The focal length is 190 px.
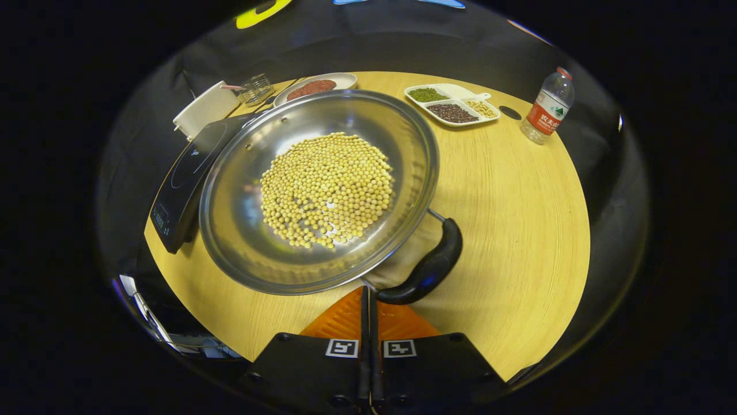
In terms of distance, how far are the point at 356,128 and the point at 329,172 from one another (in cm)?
8.3

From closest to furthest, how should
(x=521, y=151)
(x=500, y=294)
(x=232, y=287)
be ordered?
(x=500, y=294) < (x=232, y=287) < (x=521, y=151)

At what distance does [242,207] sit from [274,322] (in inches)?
6.52

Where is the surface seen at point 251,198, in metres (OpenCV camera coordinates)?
(-0.159, -0.021, 0.211)

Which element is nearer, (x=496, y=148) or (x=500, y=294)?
(x=500, y=294)

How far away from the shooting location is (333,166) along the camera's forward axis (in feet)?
0.717

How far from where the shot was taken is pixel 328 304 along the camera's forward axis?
0.157 m

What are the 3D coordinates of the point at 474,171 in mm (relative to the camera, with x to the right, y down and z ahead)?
(132, -58, 202)

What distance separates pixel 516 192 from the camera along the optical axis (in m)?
0.180

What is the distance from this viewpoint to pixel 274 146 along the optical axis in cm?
23.8

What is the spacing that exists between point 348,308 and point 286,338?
51 millimetres

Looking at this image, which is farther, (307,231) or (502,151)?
(502,151)

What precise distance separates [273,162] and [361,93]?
0.166m

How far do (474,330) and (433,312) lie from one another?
53 millimetres

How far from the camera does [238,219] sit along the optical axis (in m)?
0.190

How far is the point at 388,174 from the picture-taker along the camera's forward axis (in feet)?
0.658

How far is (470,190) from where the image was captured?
0.192 meters

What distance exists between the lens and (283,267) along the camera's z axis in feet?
0.508

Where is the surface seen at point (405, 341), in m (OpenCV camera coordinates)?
(0.016, 0.065, 0.062)

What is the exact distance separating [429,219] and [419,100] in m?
0.258

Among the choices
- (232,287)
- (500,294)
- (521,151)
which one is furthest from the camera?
(521,151)

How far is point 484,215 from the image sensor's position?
0.176 m
